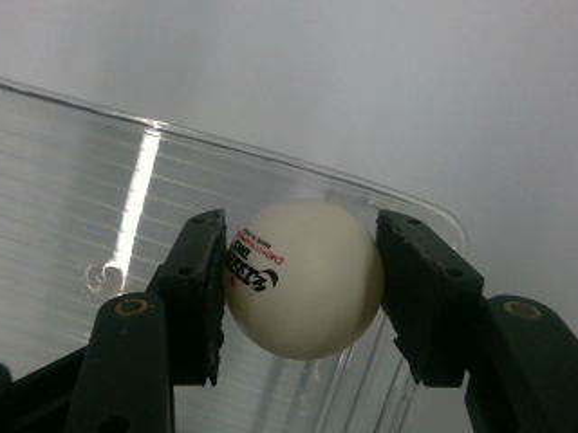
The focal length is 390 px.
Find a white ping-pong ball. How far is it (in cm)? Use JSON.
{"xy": [300, 278], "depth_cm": 7.5}
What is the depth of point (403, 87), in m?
0.174
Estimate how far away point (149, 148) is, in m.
0.187
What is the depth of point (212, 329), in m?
0.072
